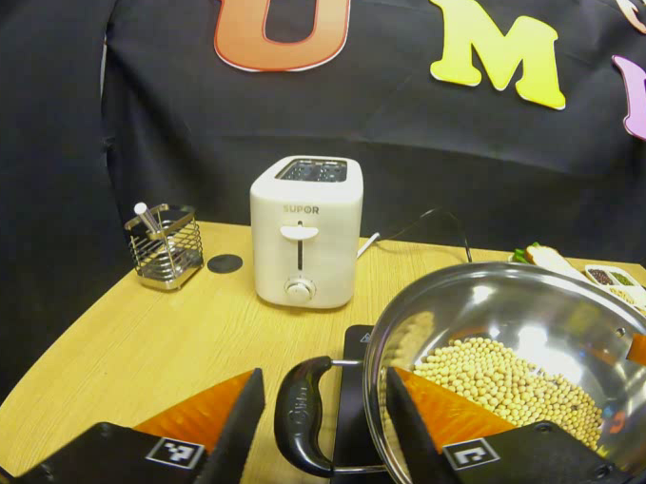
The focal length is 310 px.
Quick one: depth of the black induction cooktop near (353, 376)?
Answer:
Looks like 20.8 cm.
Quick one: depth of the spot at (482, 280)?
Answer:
Looks like 24.6 cm.
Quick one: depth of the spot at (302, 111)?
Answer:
Looks like 49.7 cm.
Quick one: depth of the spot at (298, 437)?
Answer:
Looks like 10.3 cm.
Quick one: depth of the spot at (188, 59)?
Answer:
Looks like 44.4 cm.
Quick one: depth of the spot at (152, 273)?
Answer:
Looks like 33.8 cm.
